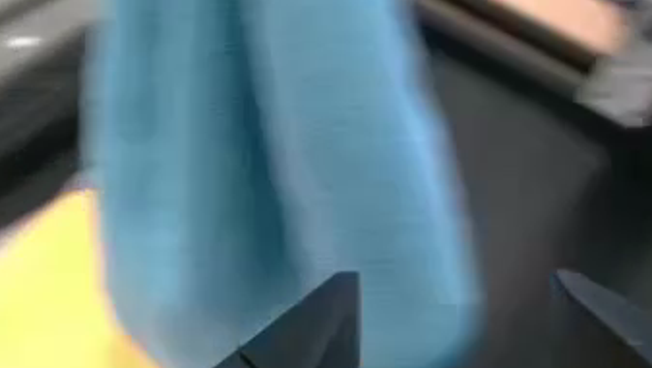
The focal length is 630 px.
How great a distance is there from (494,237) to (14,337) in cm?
29.0

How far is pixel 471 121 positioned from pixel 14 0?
5.691 ft

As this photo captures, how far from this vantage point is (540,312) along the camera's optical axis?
15.30 inches

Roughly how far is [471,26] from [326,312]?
1.639 ft

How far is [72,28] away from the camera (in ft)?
5.929

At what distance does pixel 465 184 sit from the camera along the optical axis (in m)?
0.450

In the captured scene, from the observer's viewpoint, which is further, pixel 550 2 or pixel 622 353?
pixel 550 2

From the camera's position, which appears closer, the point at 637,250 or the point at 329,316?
the point at 329,316

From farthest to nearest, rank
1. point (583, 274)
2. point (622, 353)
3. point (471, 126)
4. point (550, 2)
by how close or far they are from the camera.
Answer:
point (550, 2) → point (471, 126) → point (583, 274) → point (622, 353)

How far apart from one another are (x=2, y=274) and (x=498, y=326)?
0.282 metres

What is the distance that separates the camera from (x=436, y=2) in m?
0.562

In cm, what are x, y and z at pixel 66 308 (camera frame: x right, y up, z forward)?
(-13.4, -6.5, 34.2)

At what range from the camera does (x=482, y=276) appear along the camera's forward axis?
403 mm

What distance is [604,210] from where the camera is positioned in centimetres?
44.6

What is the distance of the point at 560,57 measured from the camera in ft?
1.730

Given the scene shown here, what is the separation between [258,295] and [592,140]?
403 millimetres

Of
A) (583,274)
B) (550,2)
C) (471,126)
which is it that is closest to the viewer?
(583,274)

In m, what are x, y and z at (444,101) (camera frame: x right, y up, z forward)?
(0.096, 0.066, 0.501)

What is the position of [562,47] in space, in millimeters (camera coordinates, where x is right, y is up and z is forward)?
(208, 121, 534)

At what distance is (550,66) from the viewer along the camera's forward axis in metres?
0.519

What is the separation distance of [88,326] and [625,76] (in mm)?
447

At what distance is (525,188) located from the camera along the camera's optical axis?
1.481 feet

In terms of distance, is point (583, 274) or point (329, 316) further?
point (583, 274)
